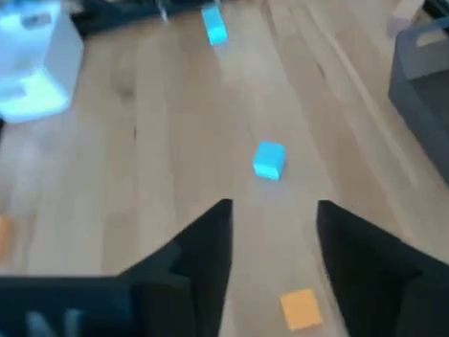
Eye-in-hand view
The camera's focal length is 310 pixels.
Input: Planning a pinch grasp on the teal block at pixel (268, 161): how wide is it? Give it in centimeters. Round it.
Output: 3
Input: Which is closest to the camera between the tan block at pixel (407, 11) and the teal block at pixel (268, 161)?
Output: teal block
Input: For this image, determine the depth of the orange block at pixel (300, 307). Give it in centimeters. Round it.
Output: 28
